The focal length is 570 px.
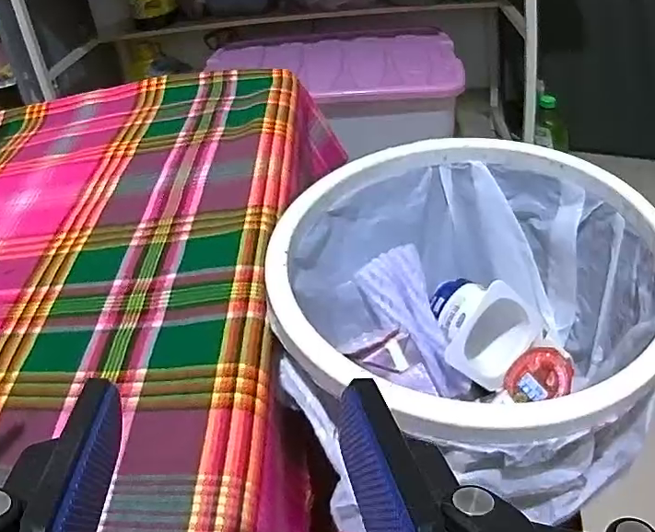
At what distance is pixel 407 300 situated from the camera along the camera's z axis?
37.2 centimetres

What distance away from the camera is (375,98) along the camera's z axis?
97.0cm

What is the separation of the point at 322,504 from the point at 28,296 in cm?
22.8

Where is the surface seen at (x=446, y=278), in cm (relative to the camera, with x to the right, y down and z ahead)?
(9.0, 0.9, 42.2)

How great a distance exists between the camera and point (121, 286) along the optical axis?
318 mm

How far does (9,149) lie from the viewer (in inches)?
19.92

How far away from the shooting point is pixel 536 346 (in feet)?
1.21

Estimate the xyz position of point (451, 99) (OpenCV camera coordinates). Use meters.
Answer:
(0.229, -0.292, 0.971)

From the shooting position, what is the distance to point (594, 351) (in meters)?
0.37

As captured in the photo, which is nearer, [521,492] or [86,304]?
[521,492]

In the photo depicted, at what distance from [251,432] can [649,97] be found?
4.472 ft

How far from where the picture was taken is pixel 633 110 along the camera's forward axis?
1233 millimetres

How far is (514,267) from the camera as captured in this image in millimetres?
413

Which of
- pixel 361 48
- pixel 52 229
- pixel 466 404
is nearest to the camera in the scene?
pixel 466 404

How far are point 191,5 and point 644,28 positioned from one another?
1100 mm

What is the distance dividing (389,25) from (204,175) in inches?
39.05

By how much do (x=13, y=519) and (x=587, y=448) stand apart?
0.787 ft

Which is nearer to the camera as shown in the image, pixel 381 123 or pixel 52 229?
pixel 52 229

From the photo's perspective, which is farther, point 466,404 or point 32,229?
point 32,229

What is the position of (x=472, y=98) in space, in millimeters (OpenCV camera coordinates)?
(405, -446, 1467)

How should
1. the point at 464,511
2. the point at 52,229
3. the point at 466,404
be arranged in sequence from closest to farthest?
the point at 464,511 → the point at 466,404 → the point at 52,229

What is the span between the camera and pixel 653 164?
50.42 inches

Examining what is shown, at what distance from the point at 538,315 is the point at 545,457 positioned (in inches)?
7.93
